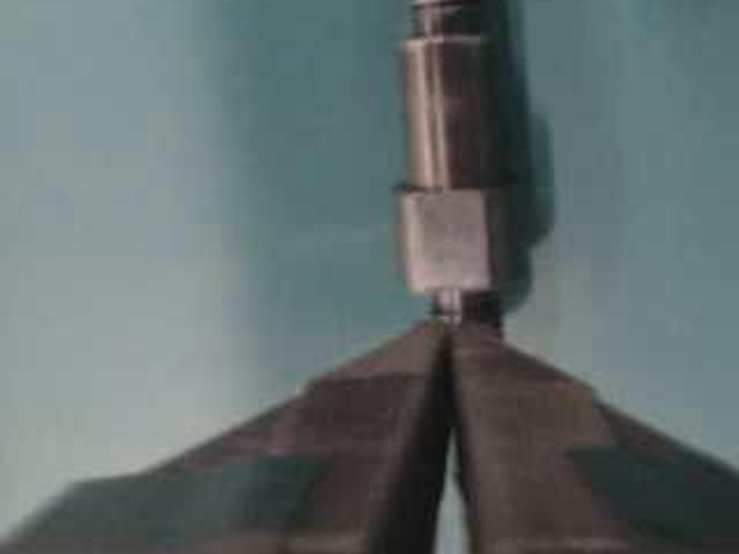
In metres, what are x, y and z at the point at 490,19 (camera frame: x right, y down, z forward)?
(0.018, -0.039, 0.227)

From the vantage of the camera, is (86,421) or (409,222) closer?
(409,222)

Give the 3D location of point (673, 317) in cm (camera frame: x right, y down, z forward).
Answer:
(4.8, 0.6, 23.3)

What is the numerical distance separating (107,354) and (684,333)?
0.10m

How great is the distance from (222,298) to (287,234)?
0.053ft

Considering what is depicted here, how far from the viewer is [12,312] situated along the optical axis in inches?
10.24

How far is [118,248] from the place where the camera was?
252 mm

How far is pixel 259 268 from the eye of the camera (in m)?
0.25

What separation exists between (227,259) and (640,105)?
7.2 centimetres

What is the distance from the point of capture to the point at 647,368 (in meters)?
0.24

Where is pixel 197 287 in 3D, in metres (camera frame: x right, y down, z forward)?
(-0.028, 0.002, 0.251)

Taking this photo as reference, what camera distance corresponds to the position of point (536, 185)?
23.2 cm

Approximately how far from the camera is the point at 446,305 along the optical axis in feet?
0.75

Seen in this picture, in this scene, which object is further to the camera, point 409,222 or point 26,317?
point 26,317

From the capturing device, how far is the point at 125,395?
259 mm

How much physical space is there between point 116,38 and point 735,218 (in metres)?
0.10

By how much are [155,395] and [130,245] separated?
0.03 meters

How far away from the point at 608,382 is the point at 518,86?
4.9 cm

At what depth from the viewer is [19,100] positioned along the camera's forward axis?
24.9cm

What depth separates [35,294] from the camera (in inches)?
10.15
